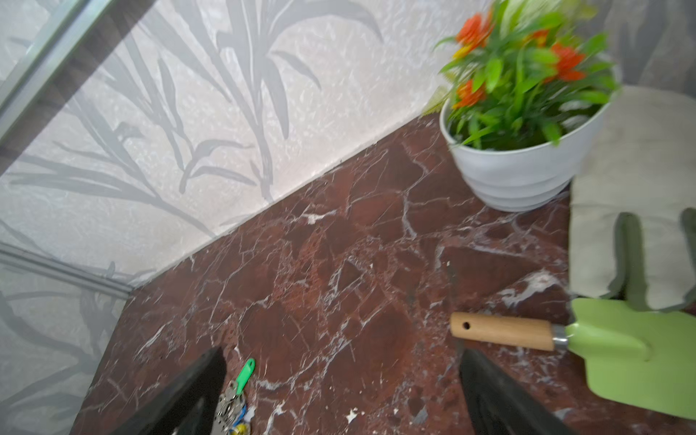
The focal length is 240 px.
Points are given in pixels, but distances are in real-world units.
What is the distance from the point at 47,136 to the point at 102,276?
0.455 metres

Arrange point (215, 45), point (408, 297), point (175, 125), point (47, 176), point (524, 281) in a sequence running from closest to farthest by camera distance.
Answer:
1. point (524, 281)
2. point (408, 297)
3. point (215, 45)
4. point (175, 125)
5. point (47, 176)

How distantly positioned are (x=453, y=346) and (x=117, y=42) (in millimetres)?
595

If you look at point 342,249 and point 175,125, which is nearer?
point 342,249

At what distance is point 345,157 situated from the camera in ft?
1.696

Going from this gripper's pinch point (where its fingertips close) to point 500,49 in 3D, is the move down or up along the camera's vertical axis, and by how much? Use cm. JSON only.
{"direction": "up", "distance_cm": 16.1}

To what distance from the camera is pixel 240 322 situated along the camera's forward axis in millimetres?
433

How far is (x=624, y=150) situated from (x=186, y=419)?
402mm

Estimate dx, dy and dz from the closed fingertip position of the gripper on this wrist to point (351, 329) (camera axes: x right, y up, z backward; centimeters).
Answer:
(1.7, -8.4, -22.7)

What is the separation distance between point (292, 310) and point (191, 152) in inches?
14.57

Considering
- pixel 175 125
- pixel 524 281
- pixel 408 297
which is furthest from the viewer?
pixel 175 125

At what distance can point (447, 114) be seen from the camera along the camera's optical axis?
0.261 meters

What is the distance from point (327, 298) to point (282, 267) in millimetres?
122

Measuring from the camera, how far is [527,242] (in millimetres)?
265

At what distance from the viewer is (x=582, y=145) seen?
0.198 metres

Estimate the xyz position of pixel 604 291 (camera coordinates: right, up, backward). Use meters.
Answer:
(0.224, -0.057, -0.206)

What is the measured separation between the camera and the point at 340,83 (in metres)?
0.445

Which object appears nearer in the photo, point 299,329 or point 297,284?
point 299,329

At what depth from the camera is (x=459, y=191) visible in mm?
339

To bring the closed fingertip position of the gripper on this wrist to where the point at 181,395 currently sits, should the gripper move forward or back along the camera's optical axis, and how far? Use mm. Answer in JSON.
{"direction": "back", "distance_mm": 25}

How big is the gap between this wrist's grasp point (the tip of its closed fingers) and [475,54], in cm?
21.1

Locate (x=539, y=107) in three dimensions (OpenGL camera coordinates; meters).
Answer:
(0.156, 0.081, -0.191)

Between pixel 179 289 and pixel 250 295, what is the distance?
0.269 m

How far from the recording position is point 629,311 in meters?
0.196

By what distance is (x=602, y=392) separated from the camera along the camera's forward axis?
0.182 metres

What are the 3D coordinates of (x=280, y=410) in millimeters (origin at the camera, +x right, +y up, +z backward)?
(-76, -231, -316)

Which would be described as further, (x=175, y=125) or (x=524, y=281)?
(x=175, y=125)
